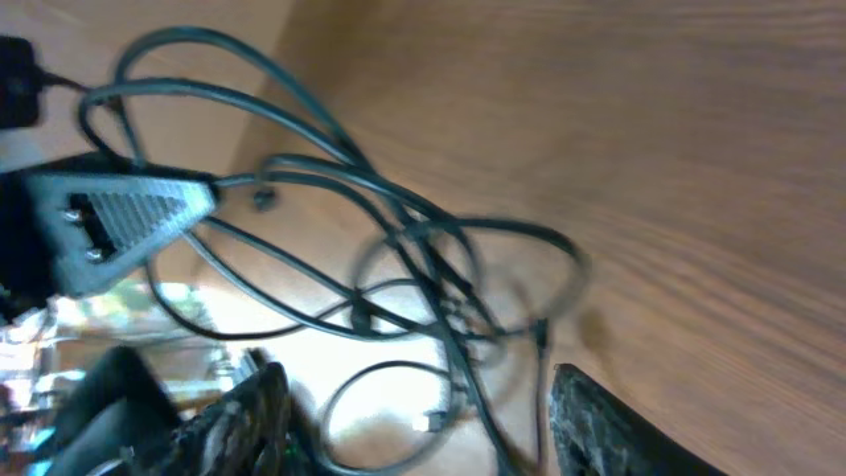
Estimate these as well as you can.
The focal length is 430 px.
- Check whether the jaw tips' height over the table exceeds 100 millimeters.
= yes
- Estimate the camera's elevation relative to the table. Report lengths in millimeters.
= 301
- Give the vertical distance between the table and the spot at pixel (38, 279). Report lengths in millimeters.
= 284
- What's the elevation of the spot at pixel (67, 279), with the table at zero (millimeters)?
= 273
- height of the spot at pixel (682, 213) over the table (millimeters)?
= 0
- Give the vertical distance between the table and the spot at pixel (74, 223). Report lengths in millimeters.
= 278
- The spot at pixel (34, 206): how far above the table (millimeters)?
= 293
